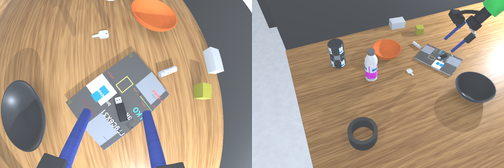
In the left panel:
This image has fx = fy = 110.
**What is the two-direction offset between the gripper axis and the bowl seen at <23, 116>?
(a) right: 0.244 meters; down: 0.059 meters
(b) left: 0.244 meters; down: 0.059 meters
(c) right: 0.244 meters; up: 0.059 meters
(d) left: 0.244 meters; up: 0.059 meters**
(b) left: 0.244 meters; down: 0.059 meters

**would 0.04 meters of forward travel leave the gripper short of the bowl seen at <23, 116>
(a) No
(b) Yes**
(a) No

**Which lies nearer to the arm's fingertips, the block seen at <202, 91> or the plug?
(a) the block
(b) the plug**
(b) the plug

